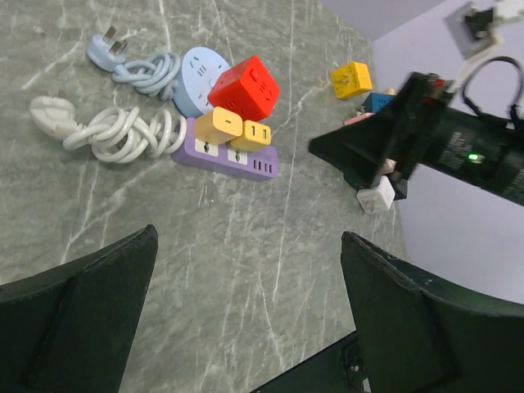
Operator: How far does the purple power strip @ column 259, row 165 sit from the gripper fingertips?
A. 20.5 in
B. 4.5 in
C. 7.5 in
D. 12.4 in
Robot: D.
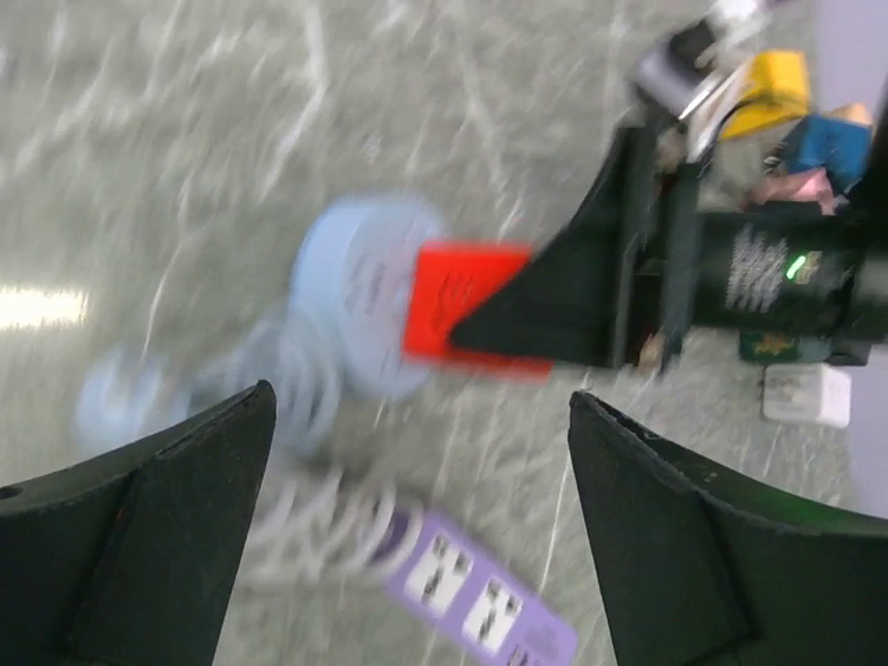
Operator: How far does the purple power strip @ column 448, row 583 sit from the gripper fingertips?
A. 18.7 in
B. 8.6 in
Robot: B.
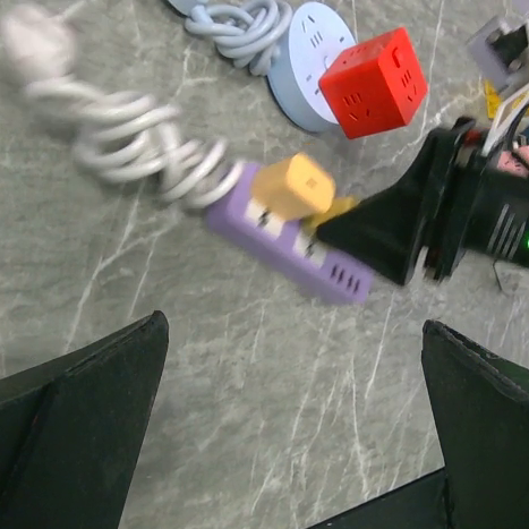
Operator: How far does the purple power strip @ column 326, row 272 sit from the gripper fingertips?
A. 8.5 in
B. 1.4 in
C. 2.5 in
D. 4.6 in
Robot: A.
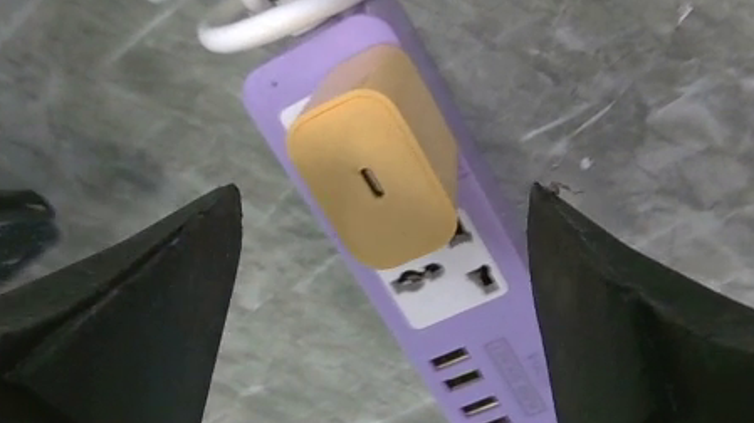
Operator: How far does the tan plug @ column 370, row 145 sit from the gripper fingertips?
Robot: 0.6 in
